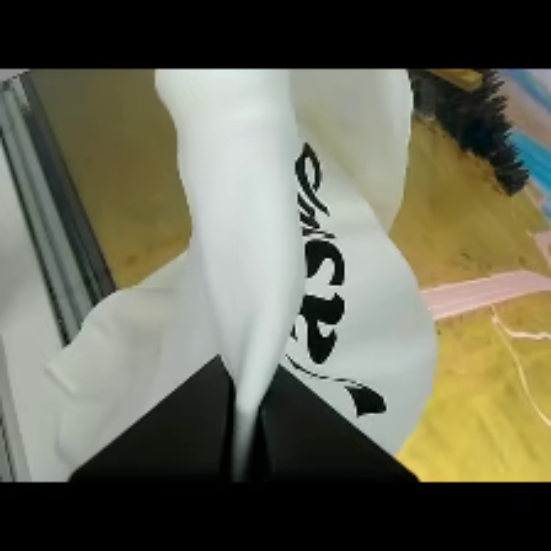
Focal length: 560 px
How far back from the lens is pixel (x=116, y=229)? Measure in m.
Around 0.712 m.
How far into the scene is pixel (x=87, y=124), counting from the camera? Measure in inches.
It's about 34.1 in away.
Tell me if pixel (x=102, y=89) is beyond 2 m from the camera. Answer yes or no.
No
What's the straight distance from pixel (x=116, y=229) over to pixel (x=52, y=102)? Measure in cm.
They're about 35.3 cm apart.
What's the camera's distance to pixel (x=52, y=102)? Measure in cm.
Close to 92.5 cm.
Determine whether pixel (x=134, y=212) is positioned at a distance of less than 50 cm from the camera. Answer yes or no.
No
